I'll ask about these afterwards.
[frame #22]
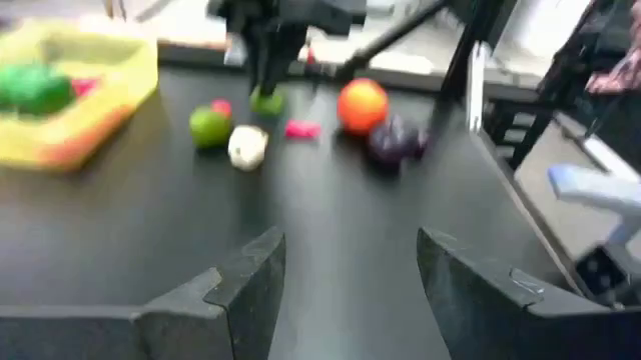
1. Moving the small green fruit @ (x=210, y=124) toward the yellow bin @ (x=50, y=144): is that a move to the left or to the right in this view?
Left.
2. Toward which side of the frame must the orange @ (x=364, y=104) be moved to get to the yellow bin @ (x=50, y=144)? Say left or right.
Left.
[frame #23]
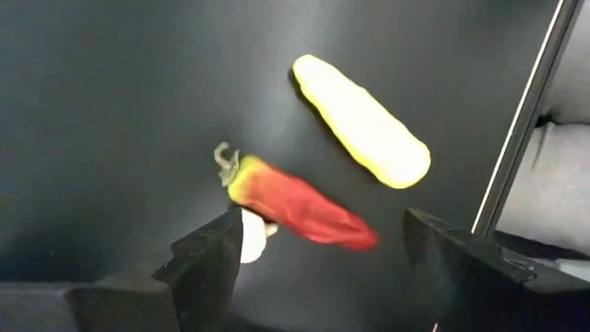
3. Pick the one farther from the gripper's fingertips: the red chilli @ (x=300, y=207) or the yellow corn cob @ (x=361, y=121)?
The yellow corn cob.
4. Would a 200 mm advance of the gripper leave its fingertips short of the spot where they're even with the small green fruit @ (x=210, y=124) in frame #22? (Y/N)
Y.
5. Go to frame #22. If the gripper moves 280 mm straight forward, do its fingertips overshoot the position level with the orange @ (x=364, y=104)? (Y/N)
N.
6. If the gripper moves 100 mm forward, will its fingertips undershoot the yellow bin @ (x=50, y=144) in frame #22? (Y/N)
Y.
